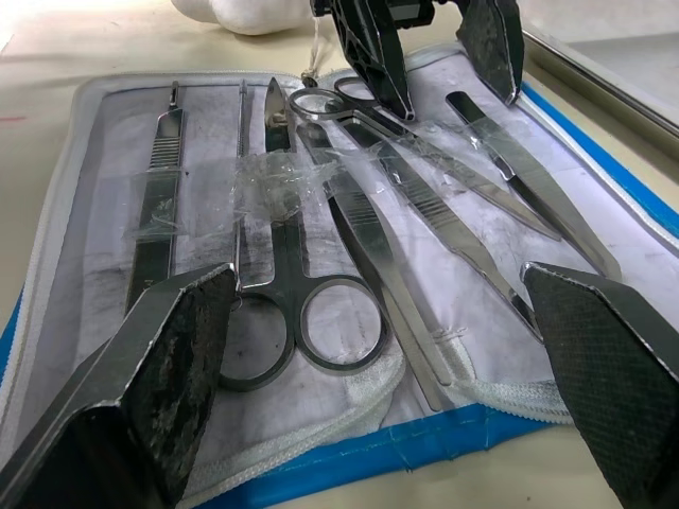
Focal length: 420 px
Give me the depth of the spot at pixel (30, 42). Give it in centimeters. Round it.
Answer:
22 cm.
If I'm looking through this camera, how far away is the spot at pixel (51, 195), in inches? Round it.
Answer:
5 in.
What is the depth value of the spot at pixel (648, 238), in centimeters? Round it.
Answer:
12 cm.
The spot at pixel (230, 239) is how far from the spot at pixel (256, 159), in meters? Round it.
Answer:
0.04 m.
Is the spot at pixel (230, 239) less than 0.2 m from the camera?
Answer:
Yep.
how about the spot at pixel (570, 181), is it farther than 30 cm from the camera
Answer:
Nope.
